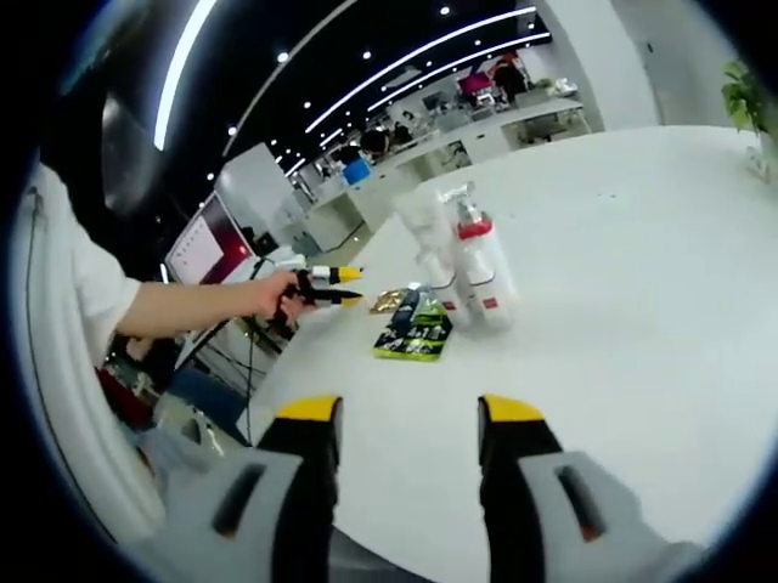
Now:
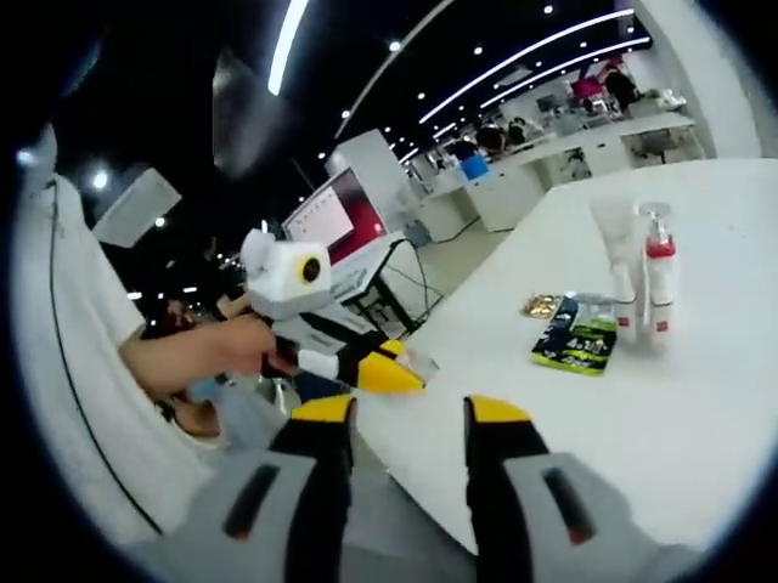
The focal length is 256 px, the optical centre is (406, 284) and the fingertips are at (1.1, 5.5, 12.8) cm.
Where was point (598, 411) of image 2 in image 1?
[437, 394]
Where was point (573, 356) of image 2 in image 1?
[412, 345]
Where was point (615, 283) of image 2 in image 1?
[426, 271]
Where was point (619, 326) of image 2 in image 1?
[447, 310]
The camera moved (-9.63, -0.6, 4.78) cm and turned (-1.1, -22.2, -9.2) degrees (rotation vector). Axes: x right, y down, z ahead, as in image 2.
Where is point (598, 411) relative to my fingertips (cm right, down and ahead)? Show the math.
In image 1: (437, 394)
Lens distortion: too large to triangulate
Depth ≈ 19.5 cm
Right of the camera ≈ 21.2 cm
Down from the camera ≈ 13.9 cm
Offset = (right, down, depth) − fingertips = (21.2, 13.9, 19.5) − (1.1, 5.5, 12.8) = (20.1, 8.4, 6.7) cm
If I closed now, would that point be between the fingertips? no
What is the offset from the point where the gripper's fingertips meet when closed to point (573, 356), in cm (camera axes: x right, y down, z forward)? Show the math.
In image 1: (412, 345)
Lens distortion: too large to triangulate
Depth ≈ 27.8 cm
Right of the camera ≈ 22.2 cm
Down from the camera ≈ 9.6 cm
Offset = (right, down, depth) − fingertips = (22.2, 9.6, 27.8) − (1.1, 5.5, 12.8) = (21.1, 4.1, 15.0) cm
If I closed now, would that point be between the fingertips? no
